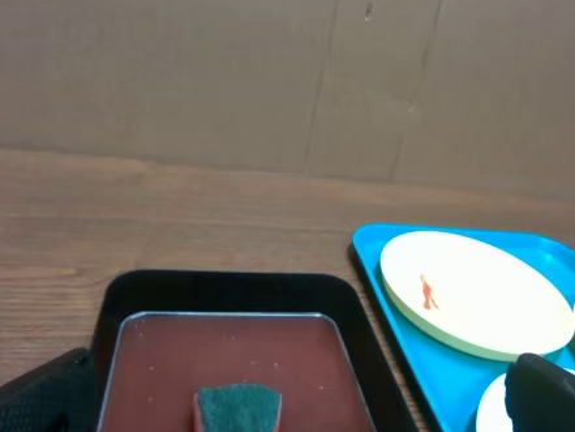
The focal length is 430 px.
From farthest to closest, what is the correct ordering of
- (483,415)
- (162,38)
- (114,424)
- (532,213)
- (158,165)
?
(532,213), (158,165), (162,38), (483,415), (114,424)

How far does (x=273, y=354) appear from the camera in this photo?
0.32m

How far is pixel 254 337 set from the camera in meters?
0.33

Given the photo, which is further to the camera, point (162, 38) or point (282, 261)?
point (162, 38)

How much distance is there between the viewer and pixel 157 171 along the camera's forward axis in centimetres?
56.5

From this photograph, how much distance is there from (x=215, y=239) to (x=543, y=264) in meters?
0.39

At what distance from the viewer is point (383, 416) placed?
10.86 inches

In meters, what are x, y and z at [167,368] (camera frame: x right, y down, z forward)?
(-0.082, 0.104, 0.291)

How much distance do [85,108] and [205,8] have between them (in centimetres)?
20.0

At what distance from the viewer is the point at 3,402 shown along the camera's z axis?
0.07 m

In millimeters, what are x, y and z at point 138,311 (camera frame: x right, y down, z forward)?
(-113, 73, 325)

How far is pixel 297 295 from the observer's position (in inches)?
13.63

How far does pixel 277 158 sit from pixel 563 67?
457mm

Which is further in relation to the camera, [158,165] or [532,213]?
[532,213]

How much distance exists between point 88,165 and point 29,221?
0.15 meters

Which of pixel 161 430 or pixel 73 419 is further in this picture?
pixel 161 430

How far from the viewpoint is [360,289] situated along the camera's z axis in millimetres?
411

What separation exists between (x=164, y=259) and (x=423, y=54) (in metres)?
0.44

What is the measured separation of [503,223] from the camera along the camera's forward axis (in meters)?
0.60

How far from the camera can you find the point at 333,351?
0.33 m

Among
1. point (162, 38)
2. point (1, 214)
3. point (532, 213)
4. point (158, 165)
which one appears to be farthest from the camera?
point (532, 213)

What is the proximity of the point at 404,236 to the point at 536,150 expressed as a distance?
364mm

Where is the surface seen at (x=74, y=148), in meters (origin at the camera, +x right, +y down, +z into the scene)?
(-0.284, -0.090, 0.576)
